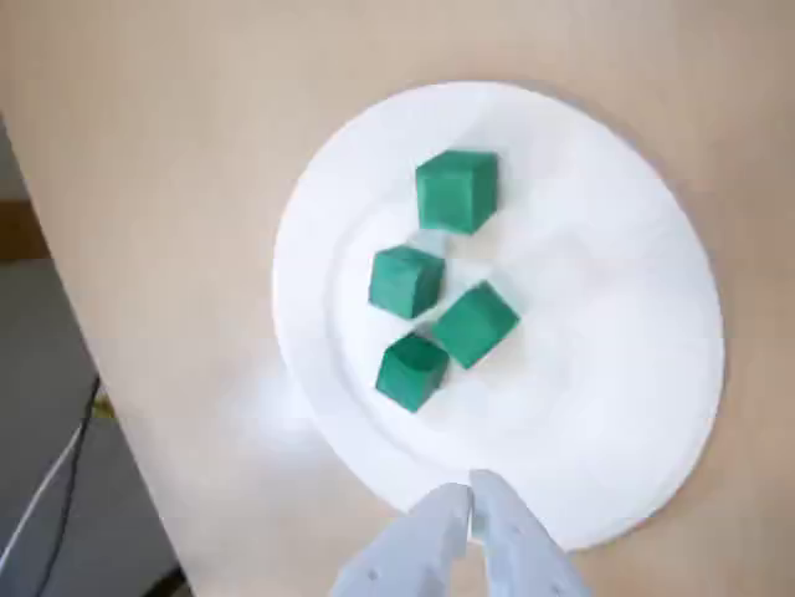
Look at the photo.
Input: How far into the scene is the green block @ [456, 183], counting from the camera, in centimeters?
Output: 15.6cm
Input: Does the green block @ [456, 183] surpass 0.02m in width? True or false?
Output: true
